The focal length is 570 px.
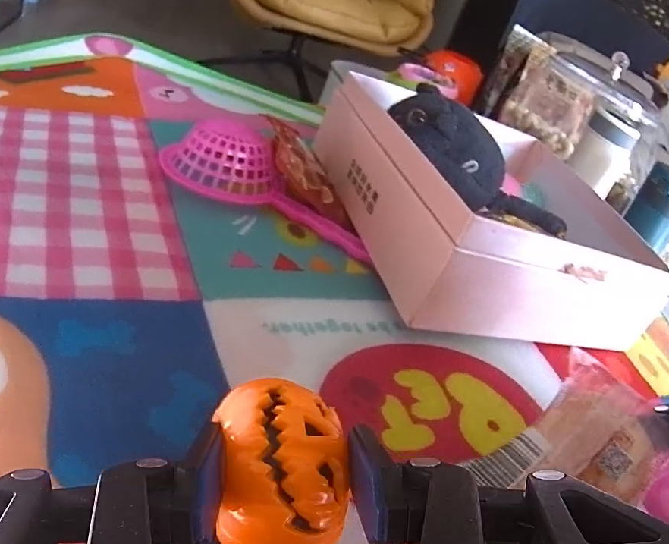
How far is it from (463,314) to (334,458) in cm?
17.6

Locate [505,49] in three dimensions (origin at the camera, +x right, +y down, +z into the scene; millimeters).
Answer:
(332, -425, 997)

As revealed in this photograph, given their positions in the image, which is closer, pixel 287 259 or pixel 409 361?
pixel 409 361

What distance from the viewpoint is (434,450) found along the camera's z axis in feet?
0.769

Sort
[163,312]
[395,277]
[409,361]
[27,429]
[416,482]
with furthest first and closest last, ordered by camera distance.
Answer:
[395,277], [409,361], [163,312], [27,429], [416,482]

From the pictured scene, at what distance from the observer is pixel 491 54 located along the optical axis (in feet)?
7.162

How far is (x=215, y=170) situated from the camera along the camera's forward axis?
0.322 meters

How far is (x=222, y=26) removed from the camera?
265.3 cm

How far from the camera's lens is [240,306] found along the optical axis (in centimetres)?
26.5

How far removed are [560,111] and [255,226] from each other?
694 millimetres

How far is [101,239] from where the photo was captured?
0.263 m

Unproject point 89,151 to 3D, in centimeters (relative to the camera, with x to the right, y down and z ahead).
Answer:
(-15.2, -7.7, 32.7)

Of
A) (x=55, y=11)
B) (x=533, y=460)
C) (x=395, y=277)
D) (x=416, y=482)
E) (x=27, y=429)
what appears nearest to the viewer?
(x=416, y=482)

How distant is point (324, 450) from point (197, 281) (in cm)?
15.6

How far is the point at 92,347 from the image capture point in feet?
0.692

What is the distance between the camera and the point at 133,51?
19.06 inches

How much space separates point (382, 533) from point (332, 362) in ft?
0.534

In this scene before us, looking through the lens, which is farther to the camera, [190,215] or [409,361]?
[190,215]

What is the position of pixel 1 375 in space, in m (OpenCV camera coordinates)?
(-0.122, 0.037, 0.182)

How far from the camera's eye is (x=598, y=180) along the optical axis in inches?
25.44

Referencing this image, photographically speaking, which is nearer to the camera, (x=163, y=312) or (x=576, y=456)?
(x=576, y=456)

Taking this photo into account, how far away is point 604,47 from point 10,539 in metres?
2.678

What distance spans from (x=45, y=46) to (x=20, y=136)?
0.615 feet
